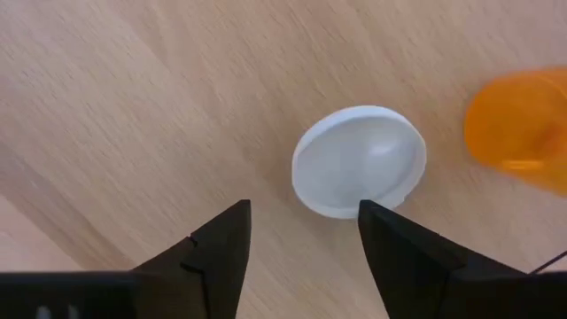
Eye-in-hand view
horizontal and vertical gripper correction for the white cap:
1 inch to the right and 1 inch up
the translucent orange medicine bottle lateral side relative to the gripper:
right
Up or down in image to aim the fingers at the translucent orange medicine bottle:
up
